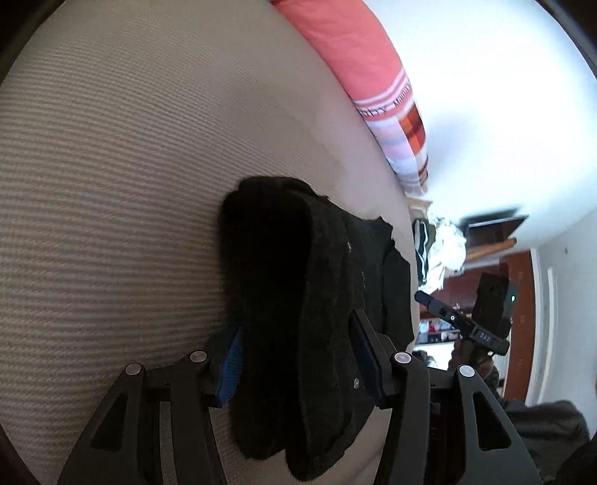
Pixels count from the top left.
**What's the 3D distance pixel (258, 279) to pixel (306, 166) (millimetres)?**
141 mm

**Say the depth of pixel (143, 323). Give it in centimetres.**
8.1 cm

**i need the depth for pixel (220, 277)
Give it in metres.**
0.121 m

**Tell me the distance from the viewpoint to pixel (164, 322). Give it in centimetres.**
9.0 cm

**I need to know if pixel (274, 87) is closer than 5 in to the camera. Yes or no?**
no

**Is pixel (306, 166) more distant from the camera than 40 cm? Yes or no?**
no

